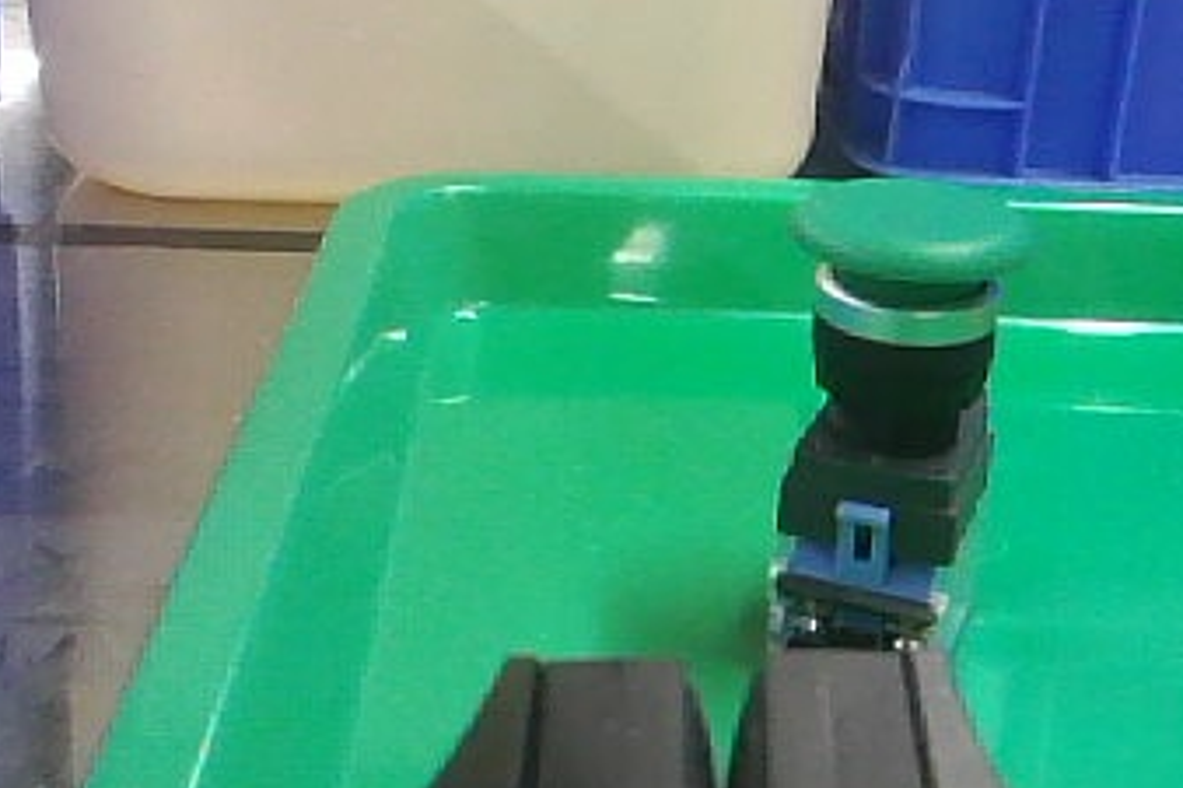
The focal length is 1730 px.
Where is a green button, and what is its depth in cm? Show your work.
Position in the image: (880, 232)
Opposite edges: (796, 232), (1027, 232)
Span in pixels = 1027 - 796 = 231 px
True span: about 3.5 cm
Distance = focal length * true span / span in pixels = 1730 * 3.5 / 231 = 26.2 cm
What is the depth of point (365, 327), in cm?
34.2
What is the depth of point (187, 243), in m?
0.45
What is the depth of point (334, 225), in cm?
38.8
